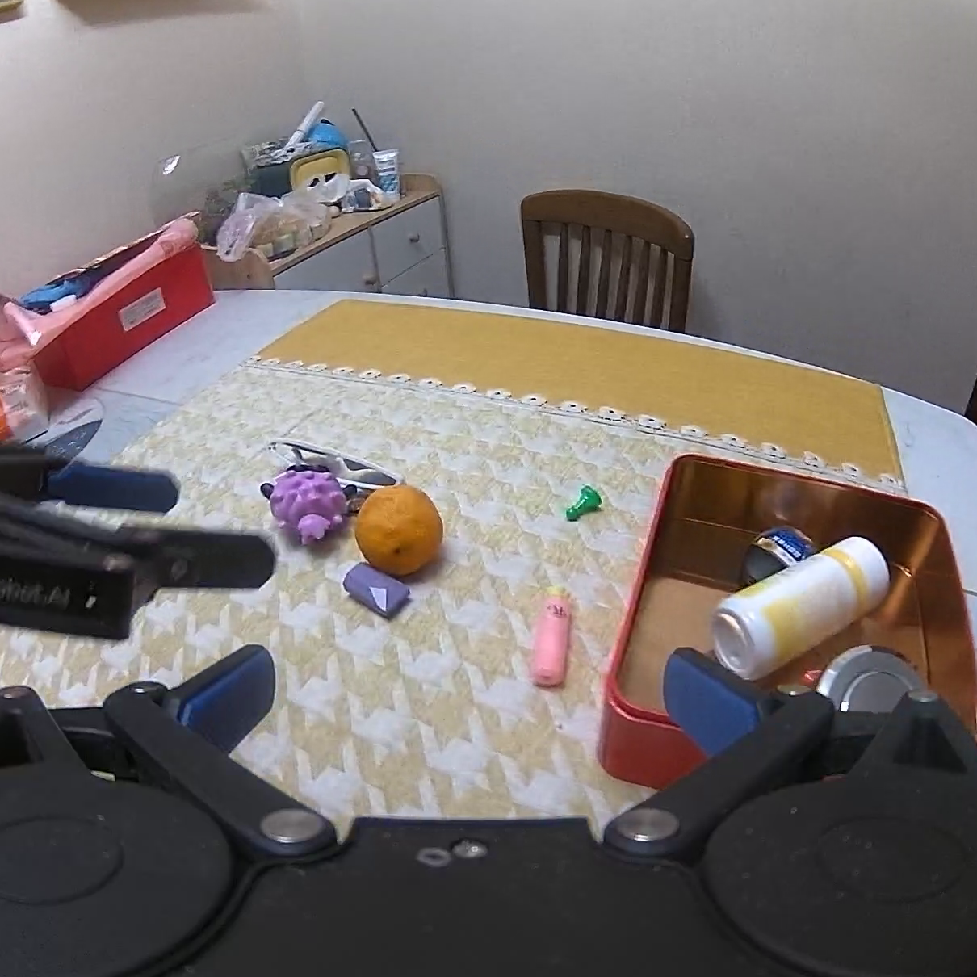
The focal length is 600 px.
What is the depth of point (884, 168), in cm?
82.5
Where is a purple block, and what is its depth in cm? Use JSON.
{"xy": [370, 586], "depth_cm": 35.6}
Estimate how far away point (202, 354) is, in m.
0.708
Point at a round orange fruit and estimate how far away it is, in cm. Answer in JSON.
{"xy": [396, 527], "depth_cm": 35.2}
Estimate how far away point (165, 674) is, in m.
0.330
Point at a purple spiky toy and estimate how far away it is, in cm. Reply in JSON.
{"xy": [307, 502], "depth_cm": 38.6}
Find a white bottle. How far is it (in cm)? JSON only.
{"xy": [791, 611], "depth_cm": 26.4}
